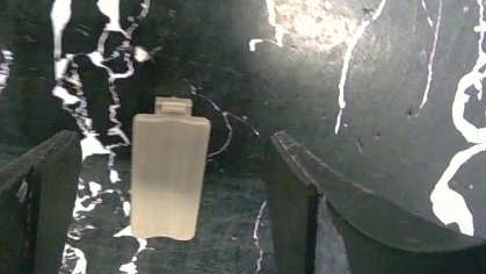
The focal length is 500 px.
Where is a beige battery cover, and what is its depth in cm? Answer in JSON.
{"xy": [168, 131], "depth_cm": 16.2}
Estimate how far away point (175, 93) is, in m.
0.16
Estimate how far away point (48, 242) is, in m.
0.11
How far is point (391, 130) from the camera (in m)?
0.17
